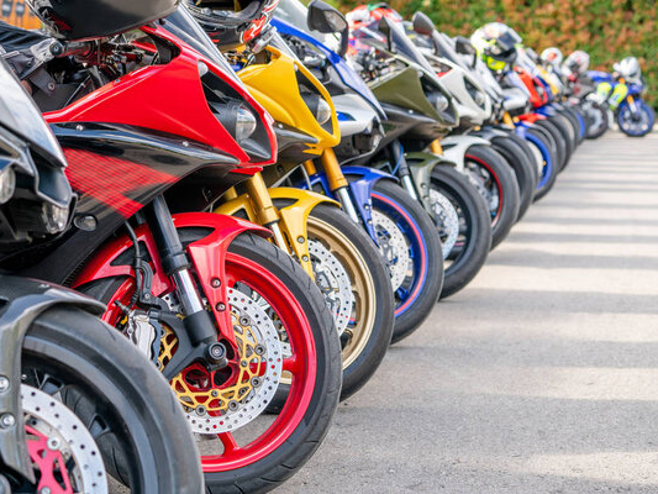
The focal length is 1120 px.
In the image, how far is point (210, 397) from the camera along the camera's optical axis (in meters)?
2.99

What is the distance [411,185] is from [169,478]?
3.59m

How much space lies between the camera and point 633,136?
2155 cm

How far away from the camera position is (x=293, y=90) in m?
3.80

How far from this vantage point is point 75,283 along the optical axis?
2.89 metres

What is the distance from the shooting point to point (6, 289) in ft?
6.72

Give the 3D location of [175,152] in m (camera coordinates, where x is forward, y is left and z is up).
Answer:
(2.80, 0.38, 0.24)

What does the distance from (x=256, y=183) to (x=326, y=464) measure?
0.90 metres

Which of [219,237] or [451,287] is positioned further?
[451,287]

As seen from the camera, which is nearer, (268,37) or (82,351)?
(82,351)

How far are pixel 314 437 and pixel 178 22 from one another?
3.85 feet

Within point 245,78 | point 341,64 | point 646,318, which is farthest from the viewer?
point 646,318

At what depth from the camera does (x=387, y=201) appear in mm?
4718

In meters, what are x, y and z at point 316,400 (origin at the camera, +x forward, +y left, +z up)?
(3.03, 0.03, -0.42)

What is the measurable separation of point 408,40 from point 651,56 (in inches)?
821

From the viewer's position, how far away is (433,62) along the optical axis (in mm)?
7113

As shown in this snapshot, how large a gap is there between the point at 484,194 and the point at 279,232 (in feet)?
12.0

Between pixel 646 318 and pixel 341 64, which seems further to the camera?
pixel 646 318

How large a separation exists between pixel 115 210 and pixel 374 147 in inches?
82.4

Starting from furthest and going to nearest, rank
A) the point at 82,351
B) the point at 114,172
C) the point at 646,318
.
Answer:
the point at 646,318, the point at 114,172, the point at 82,351

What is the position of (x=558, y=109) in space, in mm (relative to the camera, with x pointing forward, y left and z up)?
(13264, -2720, 1631)

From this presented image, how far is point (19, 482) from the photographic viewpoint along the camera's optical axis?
1940mm

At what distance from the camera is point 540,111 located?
12.1m
